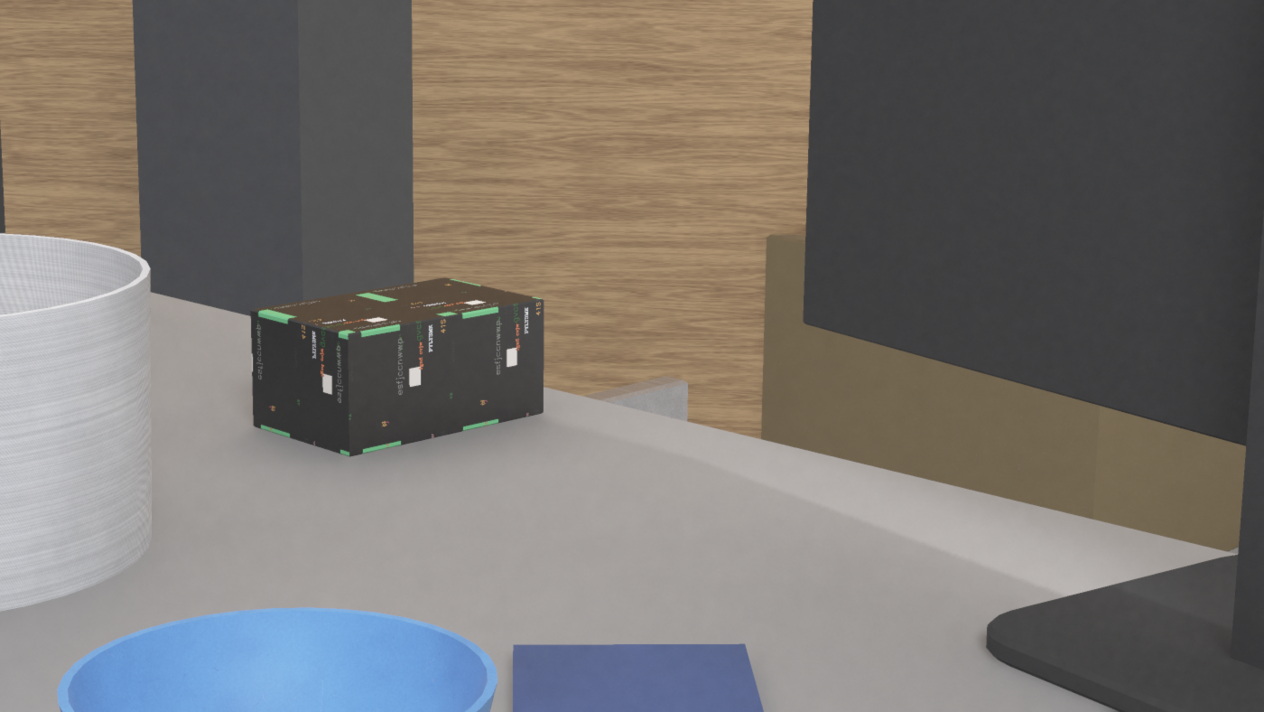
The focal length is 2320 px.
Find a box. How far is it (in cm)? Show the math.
Position in the image: (396, 364)
Endpoints: (253, 390), (542, 343)
Span in the image = √((542 - 253)² + (390 - 343)²) = 293 px
True span ≈ 14.8 cm
Distance = focal length · true span / span in the image = 2320 · 14.8 / 293 = 117.2 cm
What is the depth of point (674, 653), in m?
0.83
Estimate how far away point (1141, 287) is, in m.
0.88
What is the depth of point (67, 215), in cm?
354.2
